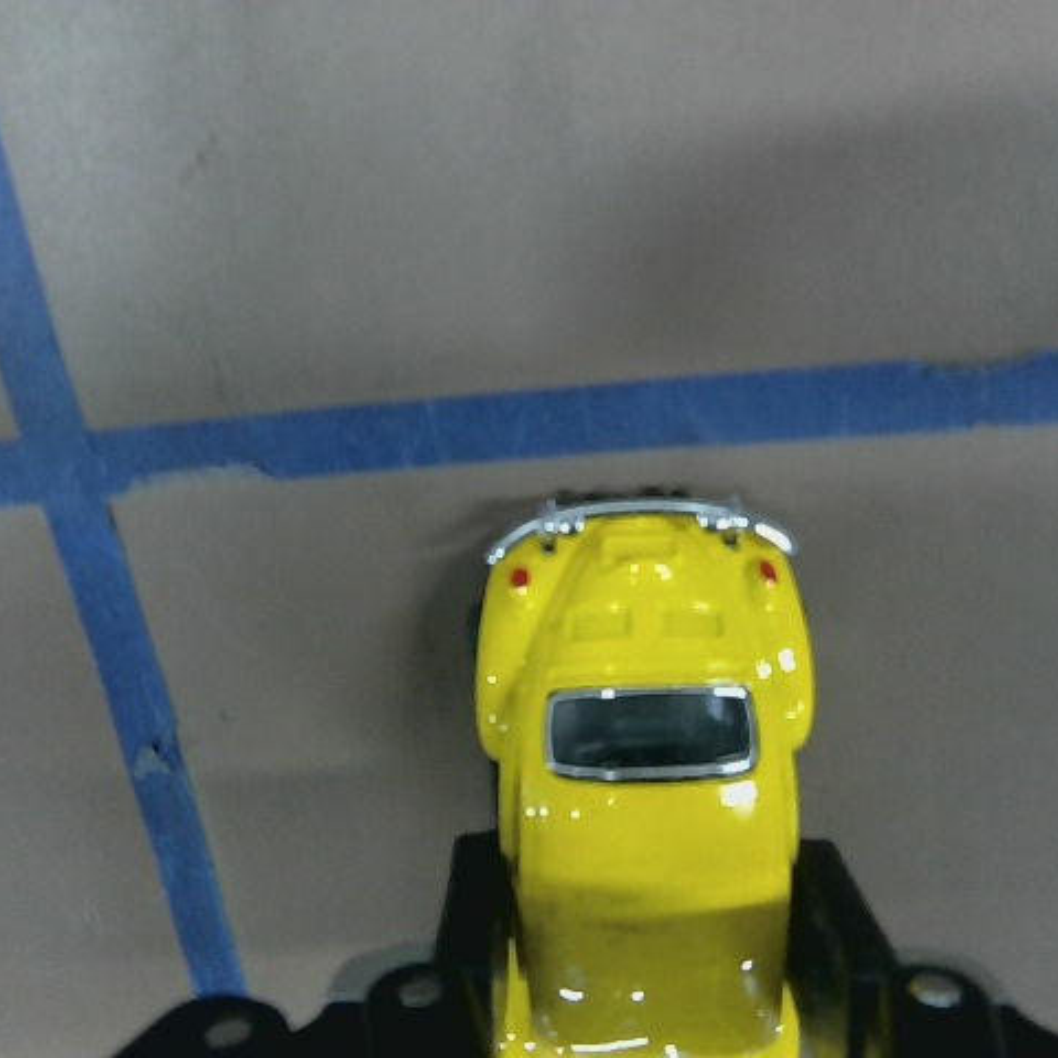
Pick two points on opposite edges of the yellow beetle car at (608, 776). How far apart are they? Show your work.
Actual span ~ 3.9 cm
Edge pixels: (499, 776), (794, 776)
Span in pixels = 794 - 499 = 295 px
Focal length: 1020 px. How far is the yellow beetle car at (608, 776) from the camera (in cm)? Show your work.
Distance from the camera = focal length * actual span / span in pixels = 1020 * 3.9 / 295 = 13.5 cm
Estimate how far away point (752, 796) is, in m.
0.129
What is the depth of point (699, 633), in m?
0.135
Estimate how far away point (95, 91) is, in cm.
13.2
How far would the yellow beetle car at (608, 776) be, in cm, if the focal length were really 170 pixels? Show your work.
Distance from the camera = focal length * actual span / span in pixels = 170 * 3.9 / 295 = 2.2 cm
